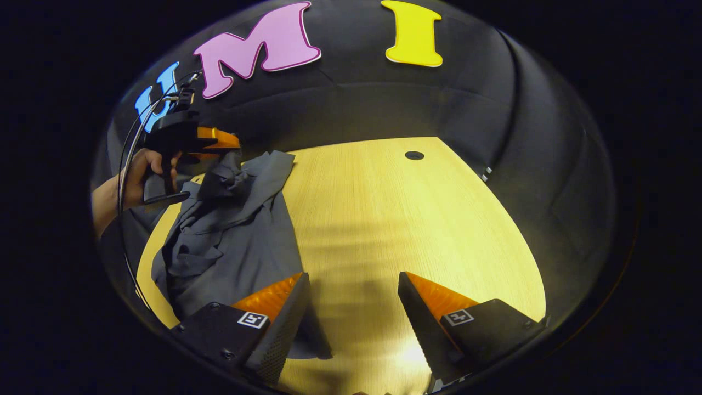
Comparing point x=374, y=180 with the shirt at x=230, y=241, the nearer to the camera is the shirt at x=230, y=241.
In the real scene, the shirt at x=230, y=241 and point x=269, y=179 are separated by 19.0 cm, point to point.
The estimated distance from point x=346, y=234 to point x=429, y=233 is 13.7 cm.
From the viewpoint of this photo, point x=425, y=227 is 27.1 cm away.
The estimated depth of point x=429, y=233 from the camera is 26.1 cm.
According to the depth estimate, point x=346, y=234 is 28.4 cm from the camera.
